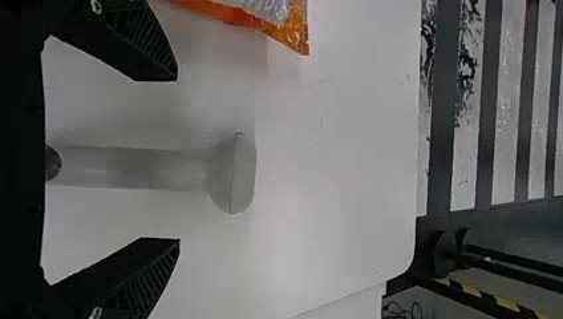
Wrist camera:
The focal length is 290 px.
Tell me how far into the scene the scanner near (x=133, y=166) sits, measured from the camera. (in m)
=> 0.24 metres
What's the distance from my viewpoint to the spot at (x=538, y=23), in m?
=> 3.02 metres
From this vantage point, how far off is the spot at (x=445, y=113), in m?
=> 2.01 metres
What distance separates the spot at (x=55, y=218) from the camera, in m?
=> 0.22 metres
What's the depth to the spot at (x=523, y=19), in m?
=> 2.79 metres
